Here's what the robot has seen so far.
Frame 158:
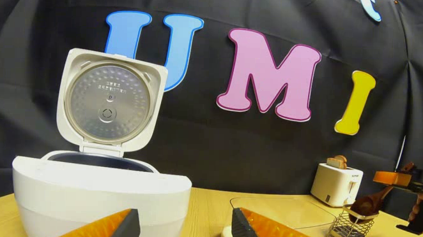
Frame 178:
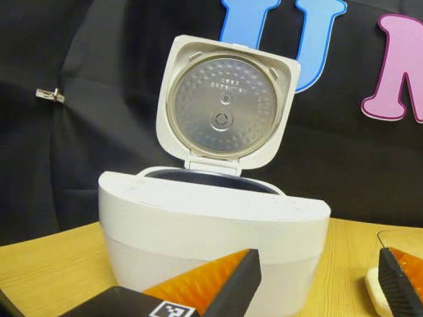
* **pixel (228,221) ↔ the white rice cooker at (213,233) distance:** 0.7 in
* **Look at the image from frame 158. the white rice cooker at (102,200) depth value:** 7.1 in
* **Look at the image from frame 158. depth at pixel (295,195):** 31.4 in
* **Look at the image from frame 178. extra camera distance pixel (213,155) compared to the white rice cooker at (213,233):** 12.5 in
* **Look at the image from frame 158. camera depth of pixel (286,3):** 24.7 in
